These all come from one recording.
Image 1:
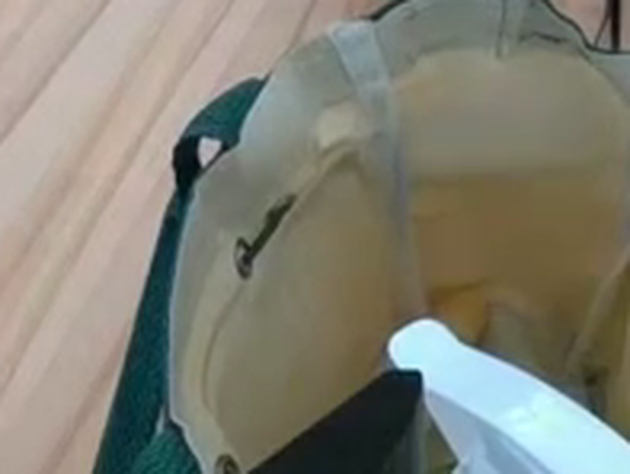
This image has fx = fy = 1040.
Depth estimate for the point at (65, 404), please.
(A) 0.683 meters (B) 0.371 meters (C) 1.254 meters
(B) 0.371 meters
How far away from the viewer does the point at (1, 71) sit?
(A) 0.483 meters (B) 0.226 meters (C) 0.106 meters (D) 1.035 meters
(A) 0.483 meters
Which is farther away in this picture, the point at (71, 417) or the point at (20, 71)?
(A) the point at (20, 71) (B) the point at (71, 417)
(A) the point at (20, 71)
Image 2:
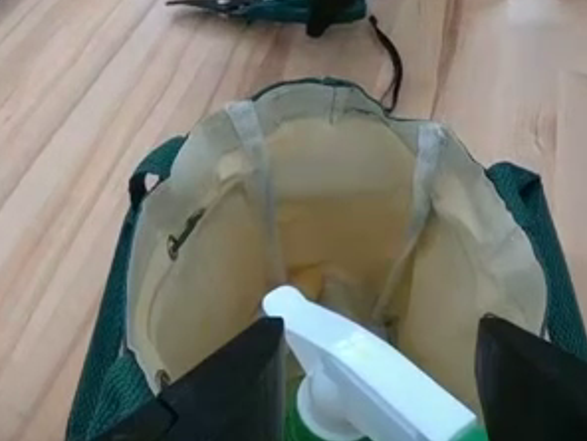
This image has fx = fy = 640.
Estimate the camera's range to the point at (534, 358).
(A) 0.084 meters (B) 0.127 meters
(A) 0.084 meters
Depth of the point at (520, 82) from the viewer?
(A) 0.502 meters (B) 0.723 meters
(A) 0.502 meters
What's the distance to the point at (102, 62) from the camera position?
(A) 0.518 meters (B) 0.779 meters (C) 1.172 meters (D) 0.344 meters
(A) 0.518 meters
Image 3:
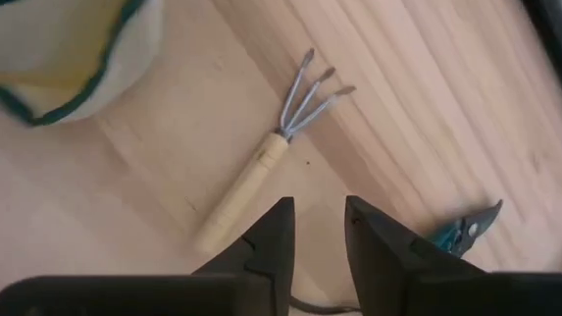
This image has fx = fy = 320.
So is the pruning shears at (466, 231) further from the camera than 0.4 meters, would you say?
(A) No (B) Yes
(A) No
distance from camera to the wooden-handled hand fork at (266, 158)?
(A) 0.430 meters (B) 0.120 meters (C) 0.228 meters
(C) 0.228 meters
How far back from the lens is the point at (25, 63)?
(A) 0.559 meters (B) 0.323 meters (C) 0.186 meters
(C) 0.186 meters
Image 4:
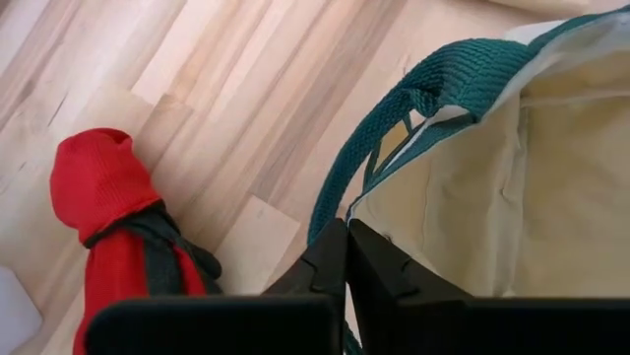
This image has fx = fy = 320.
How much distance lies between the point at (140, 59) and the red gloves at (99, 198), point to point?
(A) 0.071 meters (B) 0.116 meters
(B) 0.116 meters
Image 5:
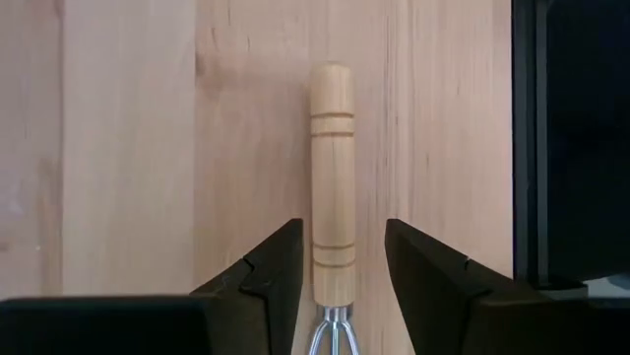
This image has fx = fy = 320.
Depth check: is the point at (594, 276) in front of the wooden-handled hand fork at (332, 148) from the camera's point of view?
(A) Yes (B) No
(B) No
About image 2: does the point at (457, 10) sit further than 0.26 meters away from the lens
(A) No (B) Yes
(B) Yes
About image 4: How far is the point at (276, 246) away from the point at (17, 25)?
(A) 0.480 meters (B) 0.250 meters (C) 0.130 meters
(B) 0.250 meters
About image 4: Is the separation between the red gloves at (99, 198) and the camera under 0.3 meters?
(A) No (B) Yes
(B) Yes
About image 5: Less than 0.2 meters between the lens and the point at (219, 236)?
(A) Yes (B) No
(A) Yes
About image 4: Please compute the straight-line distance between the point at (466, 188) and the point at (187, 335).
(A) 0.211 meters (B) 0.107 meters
(A) 0.211 meters
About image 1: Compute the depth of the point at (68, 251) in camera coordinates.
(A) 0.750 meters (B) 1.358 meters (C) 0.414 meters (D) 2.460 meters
(C) 0.414 meters
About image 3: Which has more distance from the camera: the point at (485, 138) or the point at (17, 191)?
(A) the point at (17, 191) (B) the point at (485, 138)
(B) the point at (485, 138)
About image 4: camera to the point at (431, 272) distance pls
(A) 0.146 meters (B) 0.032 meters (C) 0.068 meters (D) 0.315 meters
(C) 0.068 meters
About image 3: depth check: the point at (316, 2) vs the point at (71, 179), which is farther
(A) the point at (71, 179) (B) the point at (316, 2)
(B) the point at (316, 2)
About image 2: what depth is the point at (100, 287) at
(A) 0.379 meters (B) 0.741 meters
(A) 0.379 meters
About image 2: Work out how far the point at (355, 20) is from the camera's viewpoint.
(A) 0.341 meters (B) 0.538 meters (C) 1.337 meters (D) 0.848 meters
(B) 0.538 meters
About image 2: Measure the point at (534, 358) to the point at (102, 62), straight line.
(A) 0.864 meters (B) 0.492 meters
(B) 0.492 meters
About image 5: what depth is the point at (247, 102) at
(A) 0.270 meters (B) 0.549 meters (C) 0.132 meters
(C) 0.132 meters
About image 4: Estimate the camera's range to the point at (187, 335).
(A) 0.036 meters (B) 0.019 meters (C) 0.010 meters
(A) 0.036 meters
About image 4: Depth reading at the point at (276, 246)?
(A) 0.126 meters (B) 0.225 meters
(B) 0.225 meters
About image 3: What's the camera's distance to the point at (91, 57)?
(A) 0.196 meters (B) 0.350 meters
(A) 0.196 meters
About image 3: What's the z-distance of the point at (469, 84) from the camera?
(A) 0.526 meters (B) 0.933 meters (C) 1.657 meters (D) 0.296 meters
(D) 0.296 meters
